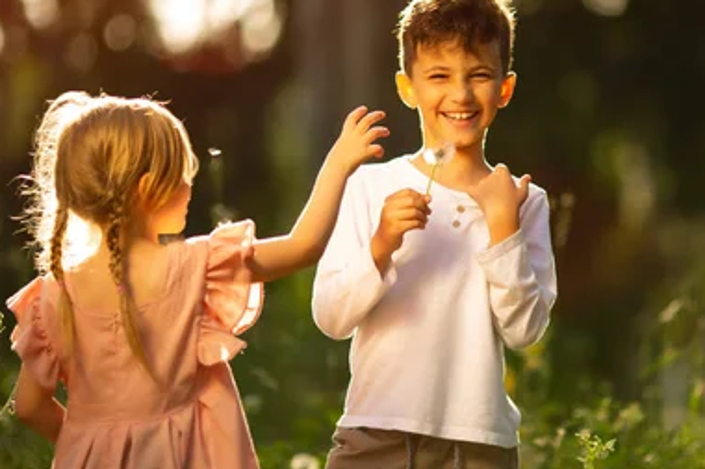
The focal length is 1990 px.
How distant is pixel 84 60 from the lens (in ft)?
39.8

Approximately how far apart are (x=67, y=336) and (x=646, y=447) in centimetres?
215

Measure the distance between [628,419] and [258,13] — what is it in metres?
10.4

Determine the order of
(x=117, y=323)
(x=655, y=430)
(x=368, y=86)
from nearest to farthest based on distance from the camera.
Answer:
(x=117, y=323)
(x=655, y=430)
(x=368, y=86)

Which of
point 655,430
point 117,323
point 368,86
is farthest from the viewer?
point 368,86

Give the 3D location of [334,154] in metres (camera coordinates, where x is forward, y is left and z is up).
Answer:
(3.95, 0.03, 0.16)

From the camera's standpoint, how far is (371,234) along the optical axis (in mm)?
4093

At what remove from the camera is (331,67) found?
1304 centimetres

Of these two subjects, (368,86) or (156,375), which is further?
(368,86)

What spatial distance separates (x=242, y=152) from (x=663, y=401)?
9.71 metres

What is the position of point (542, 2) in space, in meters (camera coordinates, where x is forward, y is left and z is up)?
(13.53, -1.30, 1.59)

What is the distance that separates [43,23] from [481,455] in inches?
339

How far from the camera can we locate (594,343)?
922 cm

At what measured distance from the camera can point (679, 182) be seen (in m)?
13.7

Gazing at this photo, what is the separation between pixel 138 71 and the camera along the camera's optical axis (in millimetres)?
12359

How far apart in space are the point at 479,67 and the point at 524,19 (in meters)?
9.66

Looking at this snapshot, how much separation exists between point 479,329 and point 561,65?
31.5ft

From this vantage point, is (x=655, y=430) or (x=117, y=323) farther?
(x=655, y=430)

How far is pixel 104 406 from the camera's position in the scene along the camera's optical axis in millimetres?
3975

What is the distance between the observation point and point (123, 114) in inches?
155

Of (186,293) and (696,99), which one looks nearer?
(186,293)

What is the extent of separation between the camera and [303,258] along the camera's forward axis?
3960 millimetres

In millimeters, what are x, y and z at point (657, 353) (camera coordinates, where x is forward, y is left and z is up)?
(7458, -1149, -447)
